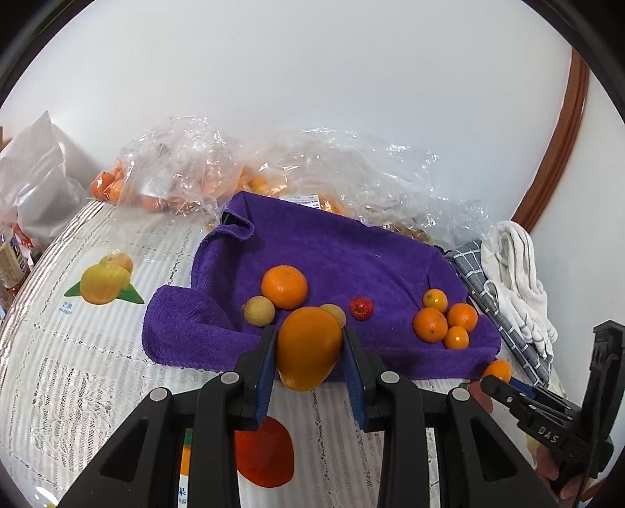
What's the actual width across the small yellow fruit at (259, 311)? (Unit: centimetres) About 2.4cm.
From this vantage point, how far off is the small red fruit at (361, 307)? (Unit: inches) The small red fruit at (361, 307) sits about 8.7in away.
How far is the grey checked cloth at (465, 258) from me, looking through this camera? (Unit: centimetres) Depth: 38.3cm.
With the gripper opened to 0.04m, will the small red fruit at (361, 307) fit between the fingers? yes
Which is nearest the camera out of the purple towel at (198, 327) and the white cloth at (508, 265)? Pretty sure it's the purple towel.
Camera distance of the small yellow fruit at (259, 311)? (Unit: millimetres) It's about 178mm away.
